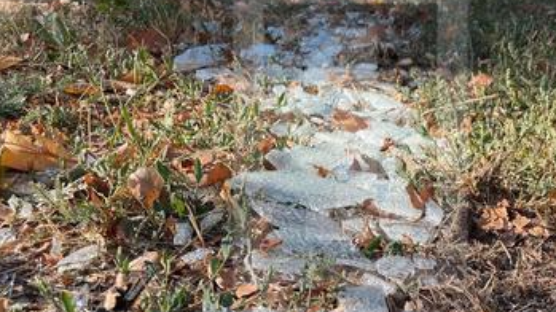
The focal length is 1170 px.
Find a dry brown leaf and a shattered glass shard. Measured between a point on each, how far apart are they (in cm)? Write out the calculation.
Dry brown leaf: at (32, 152), depth ≈ 117.3 cm
Shattered glass shard: at (300, 190), depth ≈ 117.4 cm
Difference in the image plane ≈ 27.0 cm
Depth difference = 117.4 - 117.3 = 0.1 cm
Distance = √(difference in the image plane² + depth difference²) = √(27.0² + 0.1²) = 27.0 cm
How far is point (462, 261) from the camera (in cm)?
108.1
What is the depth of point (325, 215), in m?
1.143
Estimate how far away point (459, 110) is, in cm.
138.0
